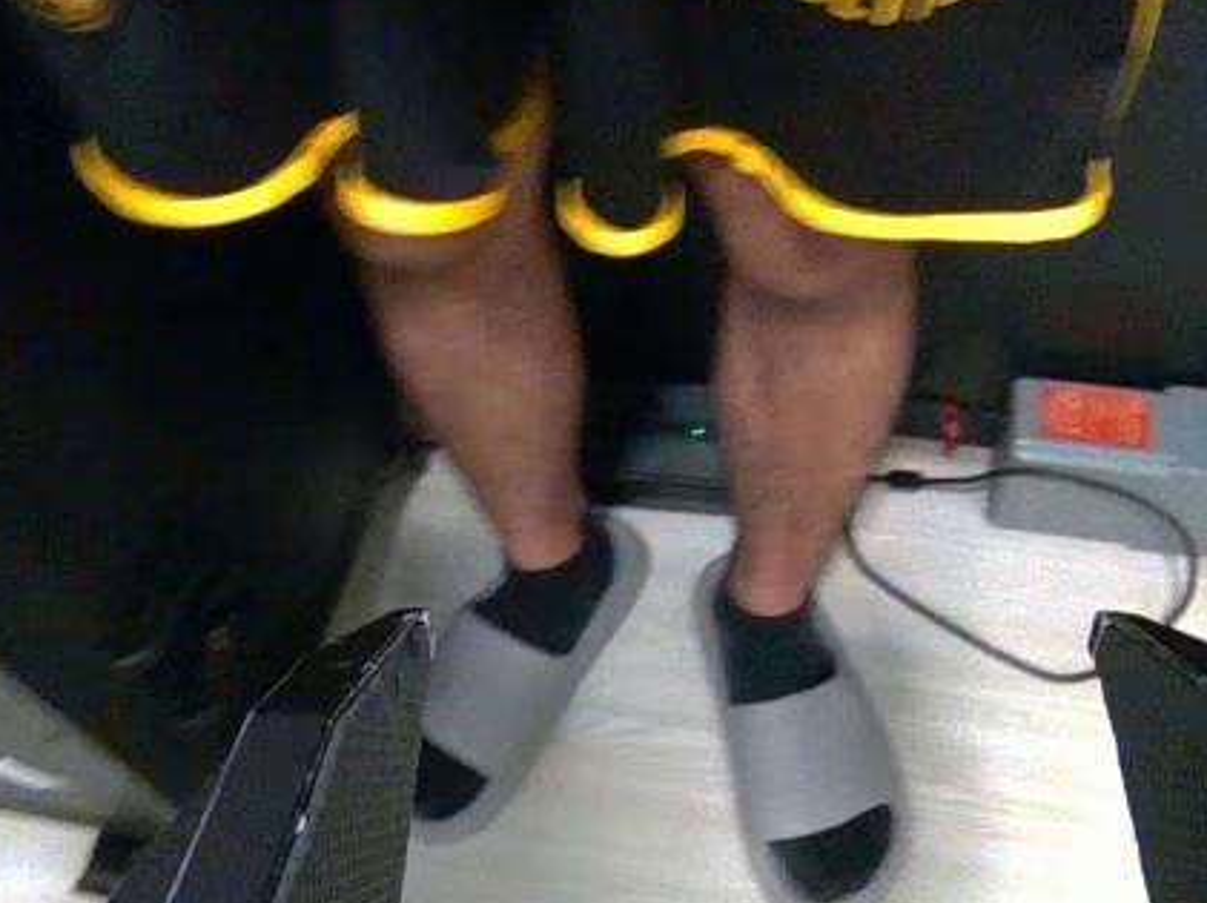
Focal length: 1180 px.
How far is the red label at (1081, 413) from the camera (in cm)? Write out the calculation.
Actual size ≈ 7.2 cm
Endpoints: (1043, 409), (1151, 421)
Apparent size = √((1151 - 1043)² + (421 - 409)²) = 109 px
Distance = focal length · actual size / apparent size = 1180 · 7.2 / 109 = 77.9 cm
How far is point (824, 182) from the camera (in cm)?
36.8
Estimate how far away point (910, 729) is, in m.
0.81
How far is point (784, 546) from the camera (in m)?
0.70
